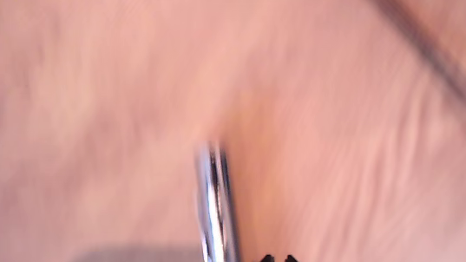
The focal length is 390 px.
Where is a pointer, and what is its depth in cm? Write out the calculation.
Location: (217, 225)
Edges: (200, 225), (235, 221)
Apparent size = √((235 − 200)² + (225 − 221)²) = 35 px
Actual size ≈ 1.9 cm
Depth = focal length × actual size ÷ apparent size = 390 × 1.9 ÷ 35 = 21.2 cm
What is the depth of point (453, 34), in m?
0.227
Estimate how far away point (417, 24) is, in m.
0.220
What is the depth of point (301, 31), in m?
0.201
